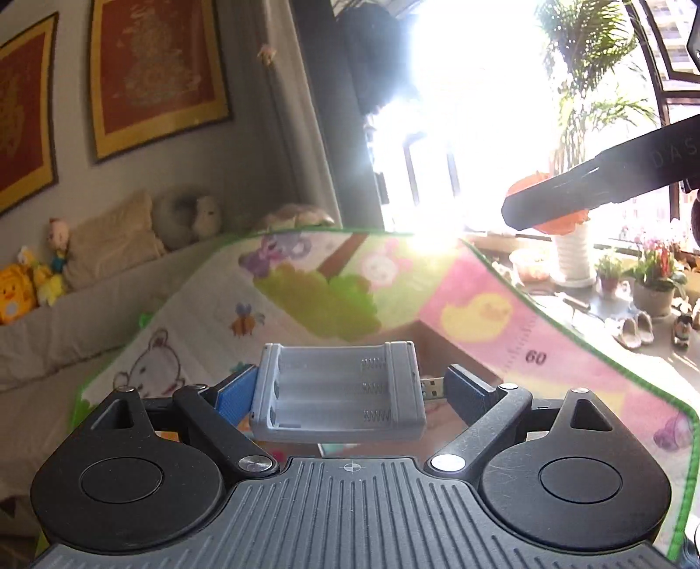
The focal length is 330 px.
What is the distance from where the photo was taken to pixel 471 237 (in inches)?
109.45

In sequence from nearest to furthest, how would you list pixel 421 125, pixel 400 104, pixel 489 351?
1. pixel 489 351
2. pixel 400 104
3. pixel 421 125

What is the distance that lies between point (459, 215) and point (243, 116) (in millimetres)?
2228

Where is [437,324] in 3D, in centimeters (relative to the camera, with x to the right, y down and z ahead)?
(14.8, 6.2, 54.9)

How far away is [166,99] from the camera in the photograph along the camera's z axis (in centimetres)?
113.8

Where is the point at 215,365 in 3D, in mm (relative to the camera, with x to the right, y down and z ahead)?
(-283, 159, 628)

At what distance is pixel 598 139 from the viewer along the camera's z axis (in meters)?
1.360

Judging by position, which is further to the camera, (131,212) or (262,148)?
(262,148)

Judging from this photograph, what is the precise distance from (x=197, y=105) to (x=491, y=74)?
1894 millimetres

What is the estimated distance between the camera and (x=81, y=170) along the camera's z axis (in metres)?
1.043

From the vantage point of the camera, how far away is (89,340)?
99.4 centimetres

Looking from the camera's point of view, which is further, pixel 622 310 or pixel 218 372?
pixel 622 310

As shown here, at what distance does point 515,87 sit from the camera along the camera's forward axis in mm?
1670

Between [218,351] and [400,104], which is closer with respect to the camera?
[218,351]

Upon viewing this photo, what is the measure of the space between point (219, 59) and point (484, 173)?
7.110 feet

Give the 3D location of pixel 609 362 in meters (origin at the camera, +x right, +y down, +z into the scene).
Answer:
(0.336, 0.096, 0.320)

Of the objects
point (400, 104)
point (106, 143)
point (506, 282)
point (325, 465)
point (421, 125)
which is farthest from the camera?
point (421, 125)

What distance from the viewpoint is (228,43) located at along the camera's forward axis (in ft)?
3.804

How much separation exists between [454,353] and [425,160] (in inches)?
121.65

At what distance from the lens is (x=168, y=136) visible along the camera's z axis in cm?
119.6

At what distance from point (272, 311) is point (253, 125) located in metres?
1.104

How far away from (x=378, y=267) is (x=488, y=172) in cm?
226.3

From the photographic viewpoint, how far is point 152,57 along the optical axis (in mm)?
1043
